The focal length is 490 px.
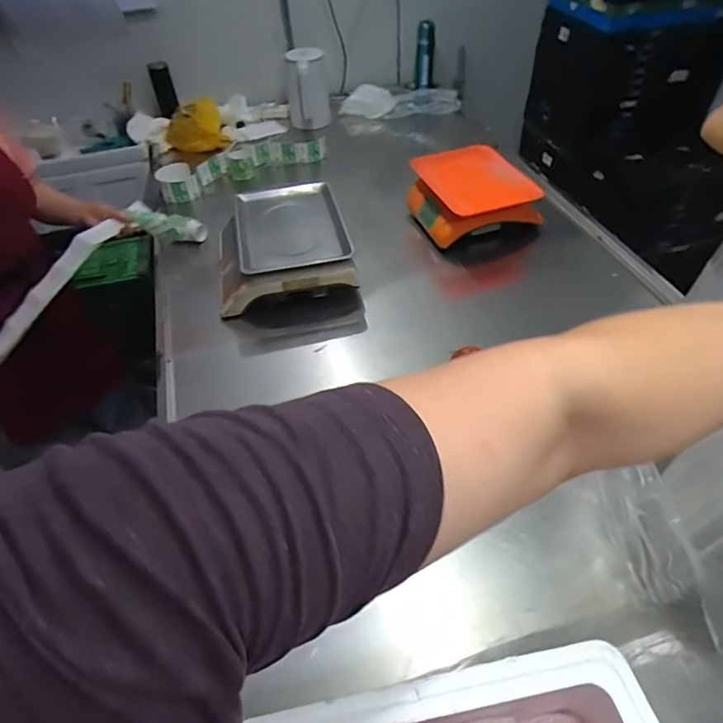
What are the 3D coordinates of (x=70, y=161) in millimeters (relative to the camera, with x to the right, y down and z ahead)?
(-748, -515, 1263)

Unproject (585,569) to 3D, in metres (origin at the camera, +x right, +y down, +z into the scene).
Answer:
(0.337, 0.312, 0.738)

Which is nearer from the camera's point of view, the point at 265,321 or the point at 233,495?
the point at 233,495

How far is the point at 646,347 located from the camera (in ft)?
0.88

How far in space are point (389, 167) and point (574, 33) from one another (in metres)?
0.75

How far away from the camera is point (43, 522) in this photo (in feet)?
0.52

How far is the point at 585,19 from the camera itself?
63.16 inches

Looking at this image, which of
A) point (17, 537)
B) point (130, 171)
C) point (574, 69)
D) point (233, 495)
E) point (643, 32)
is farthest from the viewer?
point (574, 69)

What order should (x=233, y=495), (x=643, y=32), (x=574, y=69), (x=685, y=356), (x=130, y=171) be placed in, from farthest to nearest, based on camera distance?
(x=574, y=69)
(x=643, y=32)
(x=130, y=171)
(x=685, y=356)
(x=233, y=495)

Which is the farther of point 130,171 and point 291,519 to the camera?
point 130,171

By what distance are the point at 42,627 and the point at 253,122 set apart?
5.563 feet

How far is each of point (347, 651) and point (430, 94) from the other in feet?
5.01

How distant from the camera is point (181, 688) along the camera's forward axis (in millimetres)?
159

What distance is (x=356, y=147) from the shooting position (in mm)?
1688

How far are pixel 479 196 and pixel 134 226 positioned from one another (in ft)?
2.57

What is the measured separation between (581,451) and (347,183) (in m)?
1.67

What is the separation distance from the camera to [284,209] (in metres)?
1.14

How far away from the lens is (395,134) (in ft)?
5.48

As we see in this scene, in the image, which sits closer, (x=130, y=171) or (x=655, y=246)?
(x=130, y=171)

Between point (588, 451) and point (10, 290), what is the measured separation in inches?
44.34

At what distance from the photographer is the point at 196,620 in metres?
0.16

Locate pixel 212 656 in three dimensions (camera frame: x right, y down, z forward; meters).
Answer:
(-0.050, 0.099, 0.164)

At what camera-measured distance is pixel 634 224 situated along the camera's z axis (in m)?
1.81
